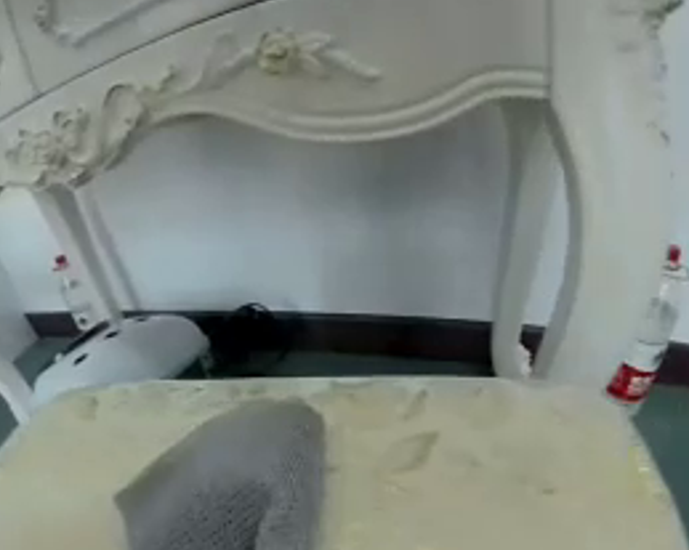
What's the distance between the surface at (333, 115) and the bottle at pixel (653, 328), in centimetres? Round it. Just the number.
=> 63
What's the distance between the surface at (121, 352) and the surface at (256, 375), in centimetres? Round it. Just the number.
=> 35
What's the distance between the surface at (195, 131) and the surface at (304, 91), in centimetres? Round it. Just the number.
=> 60
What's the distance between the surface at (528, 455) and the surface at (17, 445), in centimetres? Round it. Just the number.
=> 26
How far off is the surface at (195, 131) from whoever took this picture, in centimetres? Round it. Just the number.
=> 76
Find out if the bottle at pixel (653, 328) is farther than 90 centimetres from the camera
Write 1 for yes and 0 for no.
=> 0
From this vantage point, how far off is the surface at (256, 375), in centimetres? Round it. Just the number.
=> 86
